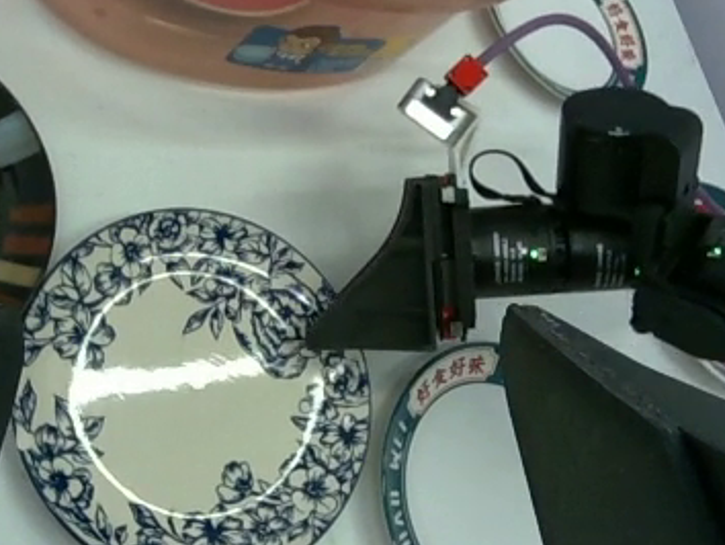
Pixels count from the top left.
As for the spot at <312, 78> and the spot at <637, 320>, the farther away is the spot at <312, 78>.
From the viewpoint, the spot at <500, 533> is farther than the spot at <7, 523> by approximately 6 inches.
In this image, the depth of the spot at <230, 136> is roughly 21 inches.
